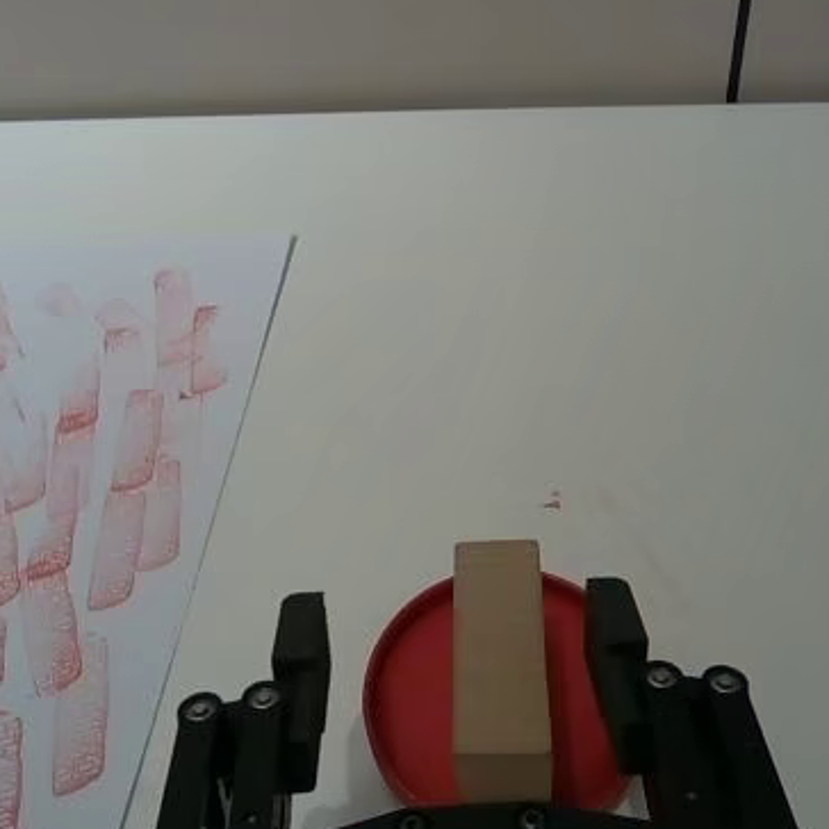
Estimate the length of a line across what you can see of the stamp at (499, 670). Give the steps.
True span ≈ 1.7 cm
Edge pixels: (454, 670), (545, 670)
Span in the image = 545 - 454 = 91 px
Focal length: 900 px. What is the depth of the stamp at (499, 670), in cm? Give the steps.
Distance = focal length * true span / span in the image = 900 * 1.7 / 91 = 16.8 cm
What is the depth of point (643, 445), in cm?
26.0
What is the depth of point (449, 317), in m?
0.302
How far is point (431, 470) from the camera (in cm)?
26.0
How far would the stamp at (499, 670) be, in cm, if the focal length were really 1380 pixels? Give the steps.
Distance = focal length * true span / span in the image = 1380 * 1.7 / 91 = 25.8 cm
